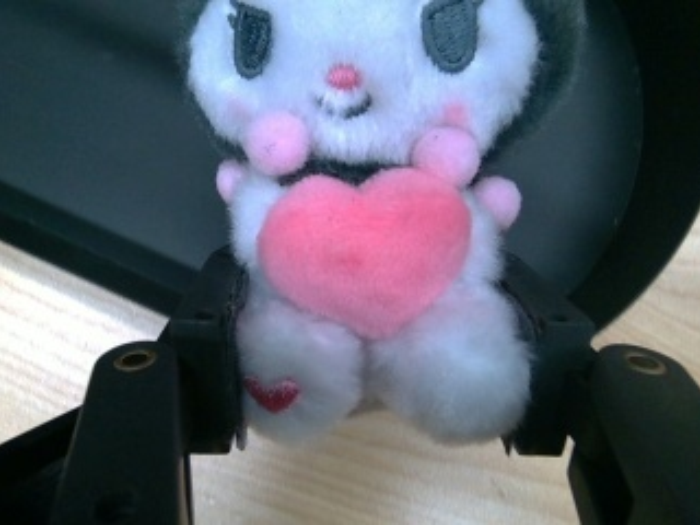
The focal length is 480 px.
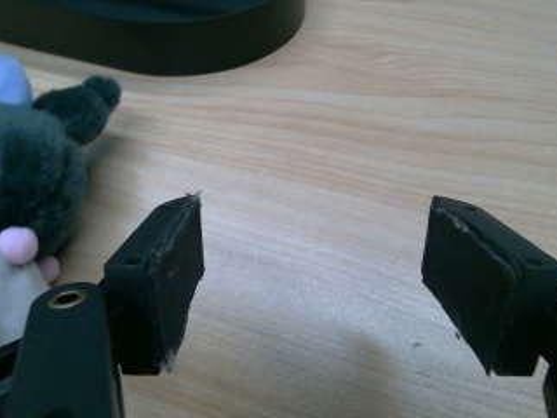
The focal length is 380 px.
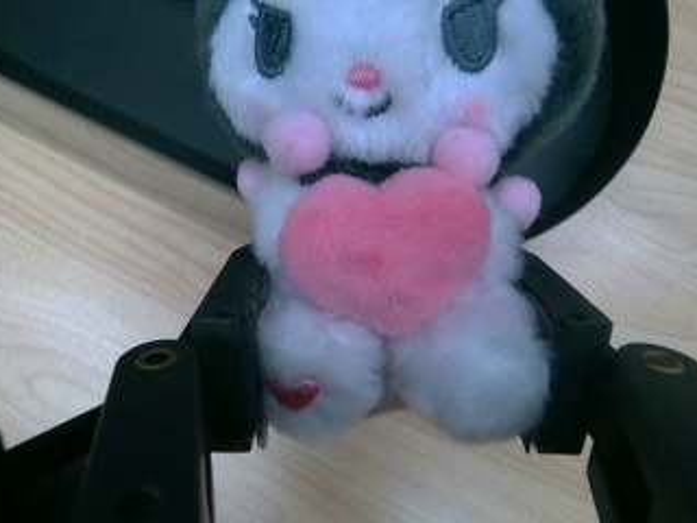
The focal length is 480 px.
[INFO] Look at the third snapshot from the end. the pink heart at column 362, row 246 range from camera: 60 millimeters.
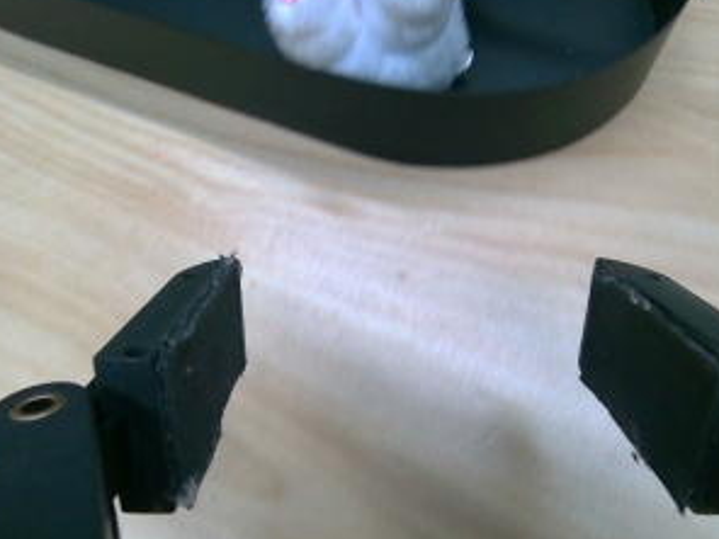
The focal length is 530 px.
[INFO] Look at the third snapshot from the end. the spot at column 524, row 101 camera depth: 194 millimeters.
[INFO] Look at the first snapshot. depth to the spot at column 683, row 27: 130 millimeters.
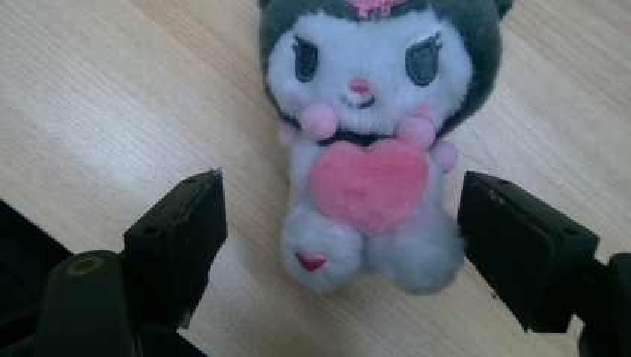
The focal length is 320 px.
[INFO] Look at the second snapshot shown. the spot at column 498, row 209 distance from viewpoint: 153 millimeters.
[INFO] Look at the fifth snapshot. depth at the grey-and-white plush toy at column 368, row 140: 90 millimeters.
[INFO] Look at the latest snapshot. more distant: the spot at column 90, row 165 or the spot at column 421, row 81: The spot at column 90, row 165.
